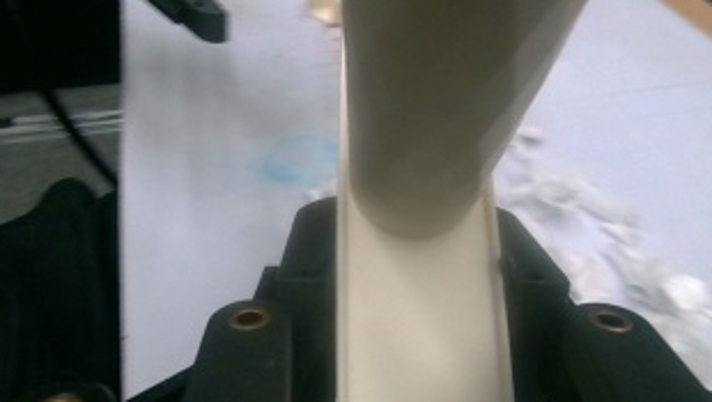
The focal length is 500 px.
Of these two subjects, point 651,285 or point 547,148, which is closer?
point 651,285

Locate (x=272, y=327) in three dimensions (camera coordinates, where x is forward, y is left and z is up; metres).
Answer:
(0.070, 0.012, -0.018)

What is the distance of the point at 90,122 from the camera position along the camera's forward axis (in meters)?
1.311

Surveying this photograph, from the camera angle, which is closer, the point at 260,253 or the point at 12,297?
the point at 260,253

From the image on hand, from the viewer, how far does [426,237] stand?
90 millimetres

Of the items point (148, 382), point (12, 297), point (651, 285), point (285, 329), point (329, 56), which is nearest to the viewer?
point (285, 329)

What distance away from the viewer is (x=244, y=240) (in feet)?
0.857

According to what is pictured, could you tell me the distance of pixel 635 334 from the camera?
0.068 meters

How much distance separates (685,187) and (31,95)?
153.7 centimetres

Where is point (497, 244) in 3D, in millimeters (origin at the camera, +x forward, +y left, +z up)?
(89, -25, -8)

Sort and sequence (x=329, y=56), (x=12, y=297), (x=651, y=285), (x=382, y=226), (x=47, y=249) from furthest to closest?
(x=329, y=56) → (x=47, y=249) → (x=12, y=297) → (x=651, y=285) → (x=382, y=226)

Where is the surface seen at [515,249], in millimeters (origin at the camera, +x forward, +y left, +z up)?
(89, -29, -9)

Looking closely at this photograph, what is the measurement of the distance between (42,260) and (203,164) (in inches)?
4.88

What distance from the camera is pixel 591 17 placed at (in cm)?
45.7

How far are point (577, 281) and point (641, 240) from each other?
2.19 inches

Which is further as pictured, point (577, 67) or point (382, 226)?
point (577, 67)

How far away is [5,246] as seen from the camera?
328 millimetres

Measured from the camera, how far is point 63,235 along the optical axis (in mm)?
326

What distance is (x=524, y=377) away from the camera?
79mm

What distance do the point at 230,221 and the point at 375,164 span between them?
20.3cm

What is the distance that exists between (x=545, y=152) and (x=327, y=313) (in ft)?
0.917

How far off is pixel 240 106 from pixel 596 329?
301 millimetres

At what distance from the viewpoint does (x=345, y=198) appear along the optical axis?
0.094m
